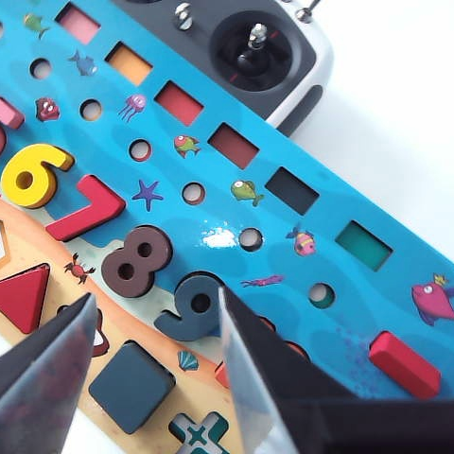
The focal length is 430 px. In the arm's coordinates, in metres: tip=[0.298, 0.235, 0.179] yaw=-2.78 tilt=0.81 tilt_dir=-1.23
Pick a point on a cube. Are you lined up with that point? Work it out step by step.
Cube: at (131, 386)
Going straight down, the gripper lands at: (150, 339)
Gap right in the image ≈ -0.008 m
Gap up in the image ≈ -0.023 m
Image right, in the arm's axes = (cos(yaw), sin(yaw)) = (cos(-2.78), sin(-2.78)) = (-0.935, -0.354)
Image up, in the arm's axes = (-sin(yaw), cos(yaw)) = (0.354, -0.935)
Move = gap right × image right + gap up × image up = -0.008 × (-0.935, -0.354) + (-0.023) × (0.354, -0.935) = (-0.001, 0.024) m
Target = tip + move = (0.298, 0.235) + (-0.001, 0.024) = (0.297, 0.259) m
Distance to move = √((-0.001)² + 0.024²) = 0.024 m
Lined up (within 0.02 m)? 0.024 ≥ 0.02, so no
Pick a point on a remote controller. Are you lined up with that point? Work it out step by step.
Remote controller: at (253, 52)
Going straight down, the gripper lands at: (150, 339)
Gap right in the image ≈ 0.046 m
Gap up in the image ≈ 0.165 m
Image right, in the arm's axes = (cos(yaw), sin(yaw)) = (cos(-2.78), sin(-2.78)) = (-0.935, -0.354)
Image up, in the arm's axes = (-sin(yaw), cos(yaw)) = (0.354, -0.935)
Move = gap right × image right + gap up × image up = 0.046 × (-0.935, -0.354) + 0.165 × (0.354, -0.935) = (0.015, -0.171) m
Target = tip + move = (0.298, 0.235) + (0.015, -0.171) = (0.313, 0.064) m
Distance to move = √(0.015² + (-0.171)²) = 0.172 m
Lined up (within 0.02 m)? 0.172 ≥ 0.02, so no
